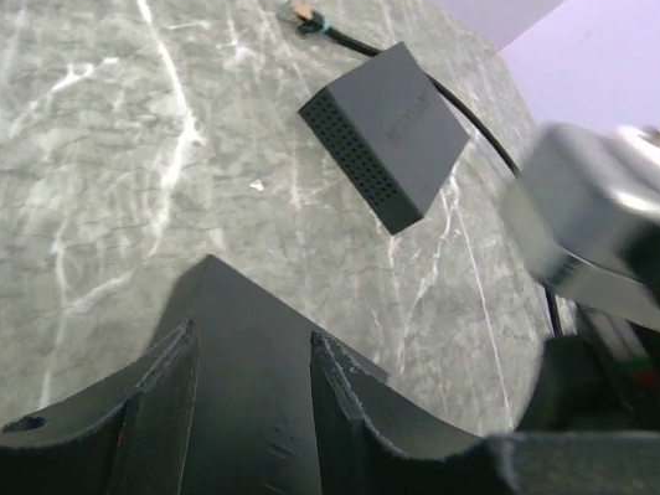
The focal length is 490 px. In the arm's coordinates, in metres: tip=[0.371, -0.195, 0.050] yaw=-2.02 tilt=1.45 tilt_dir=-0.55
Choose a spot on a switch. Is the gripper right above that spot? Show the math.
Switch: at (232, 303)
Spot straight below the gripper: (215, 359)
Error right in the picture ≈ 0.006 m
Error up in the picture ≈ 0.024 m
Picture right, in the arm's axes = (cos(yaw), sin(yaw)) = (cos(-2.02), sin(-2.02)) = (-0.434, -0.901)
Picture up, in the arm's axes = (-sin(yaw), cos(yaw)) = (0.901, -0.434)
Move = error right × picture right + error up × picture up = 0.006 × (-0.434, -0.901) + 0.024 × (0.901, -0.434) = (0.019, -0.016) m
Goal = tip + move = (0.371, -0.195) + (0.019, -0.016) = (0.390, -0.211) m
Length of the move = √(0.019² + (-0.016)²) = 0.025 m
Lined up (within 0.02 m)? 0.025 ≥ 0.02, so no
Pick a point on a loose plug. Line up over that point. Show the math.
Loose plug: at (305, 16)
Spot straight below the gripper: (215, 359)
Error right in the picture ≈ 0.063 m
Error up in the picture ≈ 0.286 m
Picture right, in the arm's axes = (cos(yaw), sin(yaw)) = (cos(-2.02), sin(-2.02)) = (-0.434, -0.901)
Picture up, in the arm's axes = (-sin(yaw), cos(yaw)) = (0.901, -0.434)
Move = error right × picture right + error up × picture up = 0.063 × (-0.434, -0.901) + 0.286 × (0.901, -0.434) = (0.230, -0.181) m
Goal = tip + move = (0.371, -0.195) + (0.230, -0.181) = (0.601, -0.376) m
Length of the move = √(0.230² + (-0.181)²) = 0.293 m
Lined up to begin with (within 0.02 m)? 0.293 ≥ 0.02, so no
